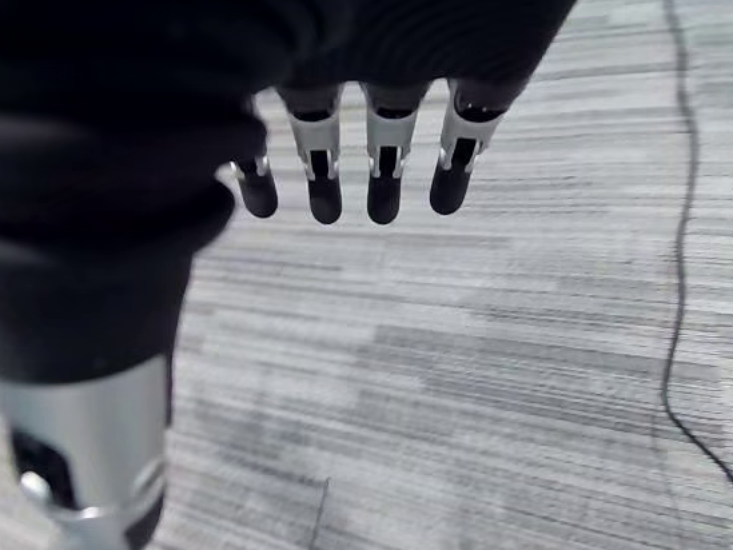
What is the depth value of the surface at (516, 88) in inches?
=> 3.9 inches
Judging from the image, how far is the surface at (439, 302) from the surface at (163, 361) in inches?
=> 18.6 inches
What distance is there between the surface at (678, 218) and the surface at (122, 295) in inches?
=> 23.5 inches
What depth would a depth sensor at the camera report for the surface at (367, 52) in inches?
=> 3.2 inches
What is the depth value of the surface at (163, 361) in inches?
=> 4.5 inches
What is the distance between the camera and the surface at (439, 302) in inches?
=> 22.1 inches
